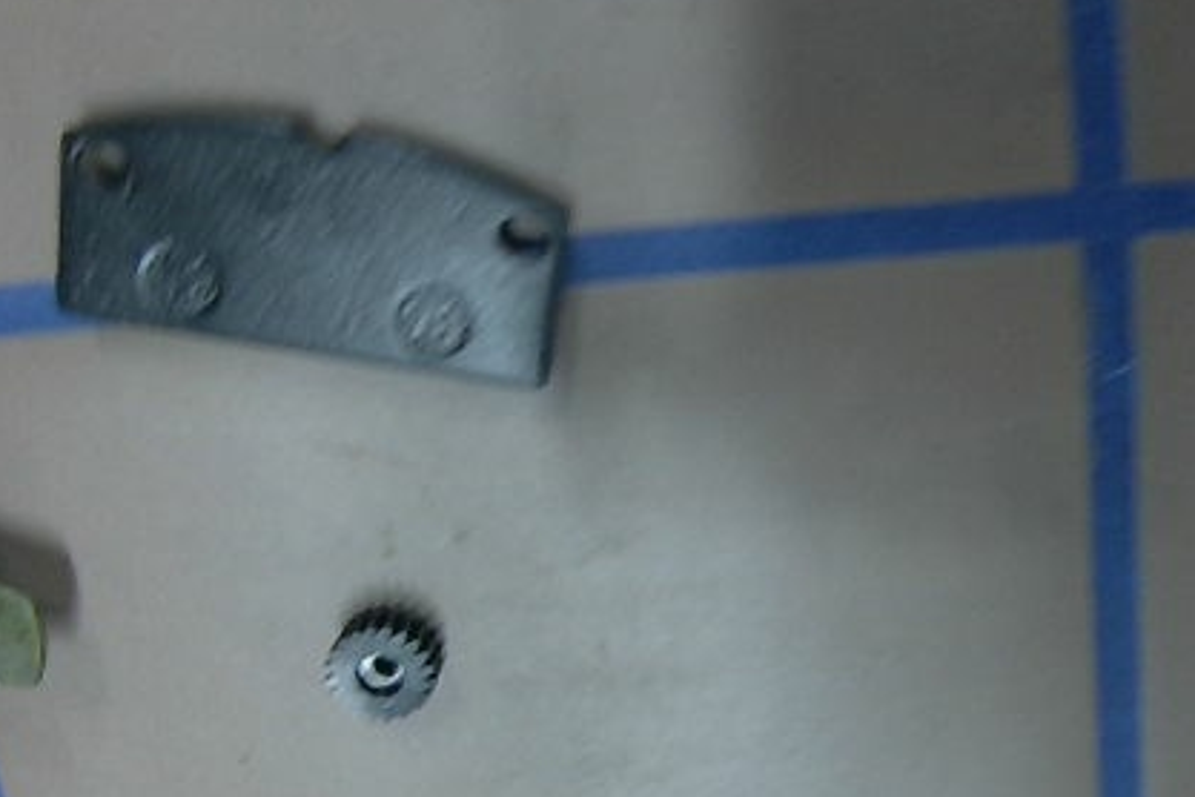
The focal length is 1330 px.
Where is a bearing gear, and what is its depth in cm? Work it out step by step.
Location: (385, 657)
Edges: (360, 712), (410, 612)
Span in pixels = sqrt((410 - 360)^2 + (712 - 612)^2) = 112 px
Actual span: about 2.3 cm
Depth = focal length * actual span / span in pixels = 1330 * 2.3 / 112 = 27.3 cm
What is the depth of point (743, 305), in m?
0.26
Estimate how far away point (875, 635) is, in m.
0.28
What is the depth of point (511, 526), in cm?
26.7
